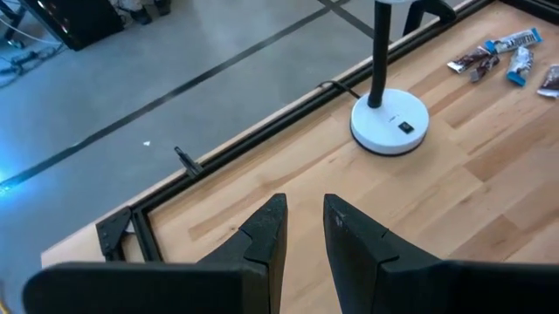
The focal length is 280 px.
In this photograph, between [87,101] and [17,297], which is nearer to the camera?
[17,297]

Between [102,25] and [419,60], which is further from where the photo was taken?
[102,25]

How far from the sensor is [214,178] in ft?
1.65

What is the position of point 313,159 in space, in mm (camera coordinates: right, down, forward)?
(55, 0, 492)

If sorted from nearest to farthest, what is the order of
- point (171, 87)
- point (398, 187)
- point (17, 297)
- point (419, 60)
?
point (398, 187) → point (419, 60) → point (17, 297) → point (171, 87)

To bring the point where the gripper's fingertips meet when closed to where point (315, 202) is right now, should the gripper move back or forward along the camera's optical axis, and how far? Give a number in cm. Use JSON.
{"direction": "forward", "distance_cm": 34.2}

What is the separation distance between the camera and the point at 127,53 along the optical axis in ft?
7.57

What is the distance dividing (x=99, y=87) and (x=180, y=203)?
2.13 metres

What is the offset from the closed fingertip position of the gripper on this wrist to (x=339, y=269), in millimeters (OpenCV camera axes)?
(7, 14, -25)

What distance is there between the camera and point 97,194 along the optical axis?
5.288 feet

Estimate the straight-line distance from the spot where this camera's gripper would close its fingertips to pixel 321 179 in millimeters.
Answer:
365

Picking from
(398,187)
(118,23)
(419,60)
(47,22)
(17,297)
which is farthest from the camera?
(118,23)

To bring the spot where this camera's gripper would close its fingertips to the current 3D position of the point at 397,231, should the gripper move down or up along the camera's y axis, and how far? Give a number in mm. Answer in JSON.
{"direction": "down", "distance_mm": 86}

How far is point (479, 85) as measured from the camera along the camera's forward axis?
0.51 m

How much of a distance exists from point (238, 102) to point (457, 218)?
1.56m

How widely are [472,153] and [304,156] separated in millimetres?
269

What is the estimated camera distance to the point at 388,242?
0.07m

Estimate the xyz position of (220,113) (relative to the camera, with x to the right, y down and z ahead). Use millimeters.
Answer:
(-381, -285, 1771)

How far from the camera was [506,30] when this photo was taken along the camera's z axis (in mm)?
569

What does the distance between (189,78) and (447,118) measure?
6.083ft

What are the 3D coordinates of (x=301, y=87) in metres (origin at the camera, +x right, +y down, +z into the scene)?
(0.127, -0.449, 1.771)

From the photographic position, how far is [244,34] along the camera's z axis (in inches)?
84.97

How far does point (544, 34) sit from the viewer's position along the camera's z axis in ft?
1.80

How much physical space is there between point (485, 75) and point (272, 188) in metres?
0.45

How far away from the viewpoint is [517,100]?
0.48 m

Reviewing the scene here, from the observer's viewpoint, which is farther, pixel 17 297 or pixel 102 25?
pixel 102 25

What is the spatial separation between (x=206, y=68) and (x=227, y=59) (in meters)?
0.16
